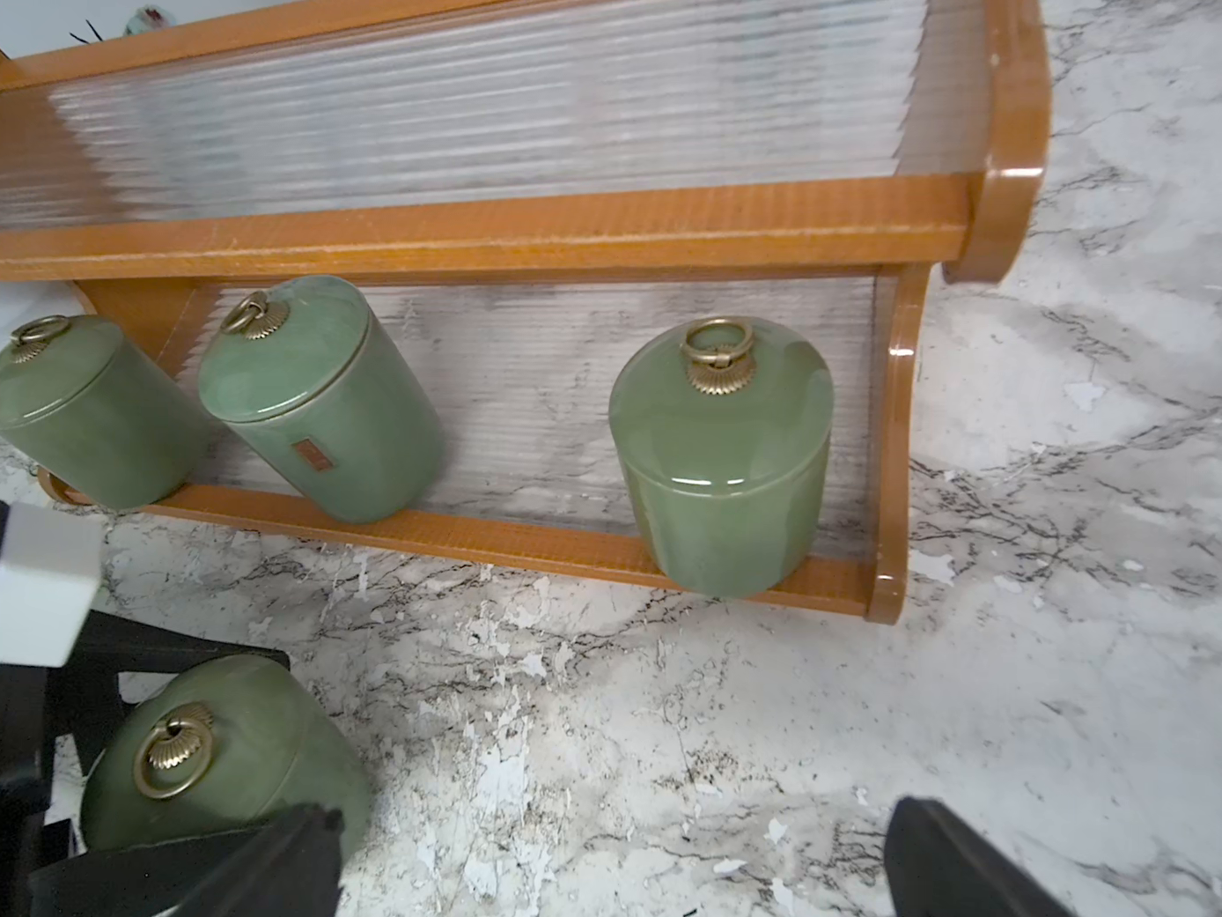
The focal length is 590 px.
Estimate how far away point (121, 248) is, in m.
0.21
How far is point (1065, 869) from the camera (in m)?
0.20
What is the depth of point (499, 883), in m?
0.24
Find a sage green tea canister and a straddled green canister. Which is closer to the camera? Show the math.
Sage green tea canister: at (726, 391), depth ~ 18.9 cm
Straddled green canister: at (86, 406), depth ~ 29.1 cm
Depths: 18.9 < 29.1
Closer to the camera: sage green tea canister
